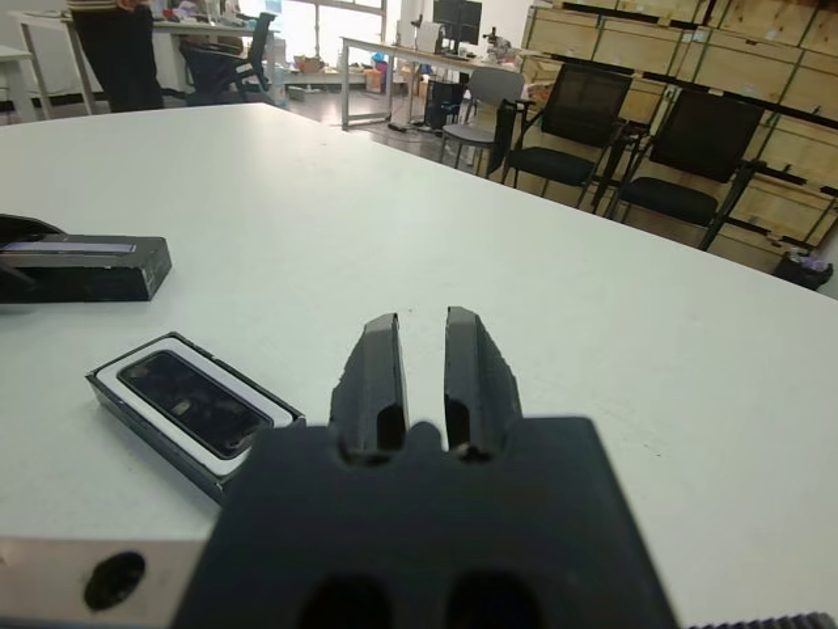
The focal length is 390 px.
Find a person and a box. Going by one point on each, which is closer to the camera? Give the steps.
Person: pixel (110, 46), depth ≈ 163.6 cm
Box: pixel (153, 421), depth ≈ 18.3 cm
Compare the depths: 18.3 < 163.6
Closer to the camera: box
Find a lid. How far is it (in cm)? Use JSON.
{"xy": [79, 260], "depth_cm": 26.5}
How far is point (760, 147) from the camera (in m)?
1.804
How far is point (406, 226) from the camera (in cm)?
44.0
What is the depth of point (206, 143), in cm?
56.1
